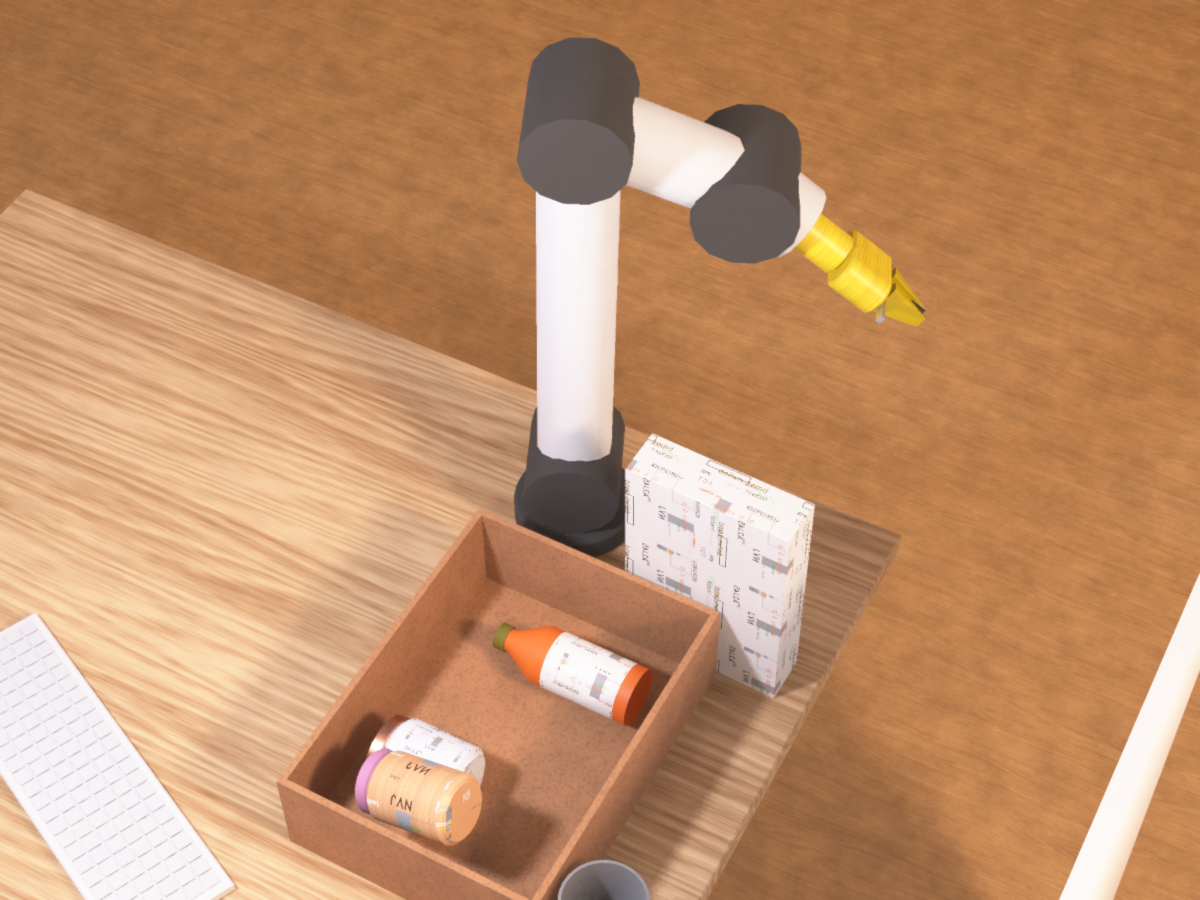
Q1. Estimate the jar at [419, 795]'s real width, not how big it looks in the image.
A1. Approx. 0.07 meters

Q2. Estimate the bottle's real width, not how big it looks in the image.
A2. Approx. 0.07 meters

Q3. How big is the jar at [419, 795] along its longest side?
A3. Approx. 0.13 meters

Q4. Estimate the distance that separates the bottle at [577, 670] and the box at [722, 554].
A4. Approx. 0.22 meters

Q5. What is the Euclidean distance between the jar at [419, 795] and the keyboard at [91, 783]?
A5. Approx. 0.40 meters

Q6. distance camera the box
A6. Approx. 2.19 meters

